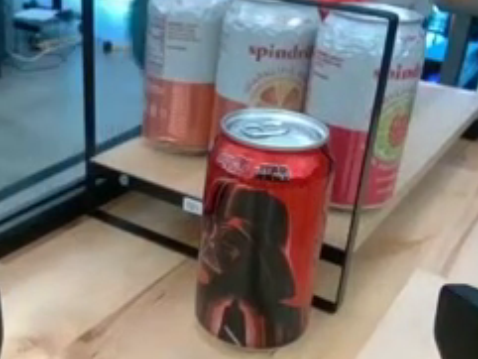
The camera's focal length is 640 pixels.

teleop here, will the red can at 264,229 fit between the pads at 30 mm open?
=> no
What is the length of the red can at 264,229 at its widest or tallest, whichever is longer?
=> About 126 mm.
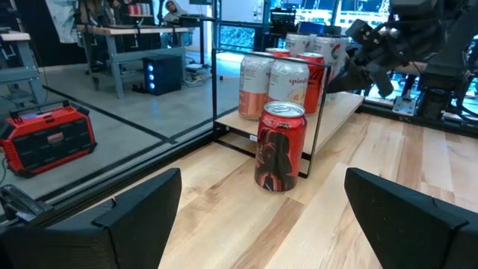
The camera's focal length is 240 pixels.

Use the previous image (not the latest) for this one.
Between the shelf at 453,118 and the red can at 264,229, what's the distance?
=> My estimate is 374 mm.
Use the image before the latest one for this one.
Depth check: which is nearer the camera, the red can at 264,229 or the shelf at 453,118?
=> The closer one is the red can.
